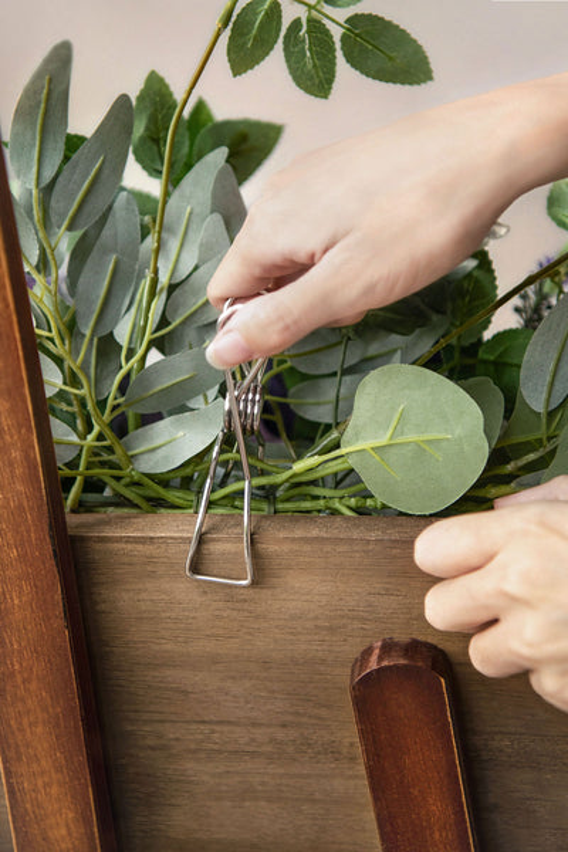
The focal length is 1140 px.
Under 200 mm from the camera, the green leaf located at (x=415, y=439)? Write 1 for yes and 0 for no.
0

Along the viewing direction, how far away is the silver binder clip located at (x=240, y=426)?
450 mm

Between the green leaf located at (x=415, y=439) and the silver binder clip located at (x=240, y=426), how far is it?
69 mm

Is point (x=121, y=597) at less than 1000 mm from the camera? Write 1 for yes and 0 for no.
1

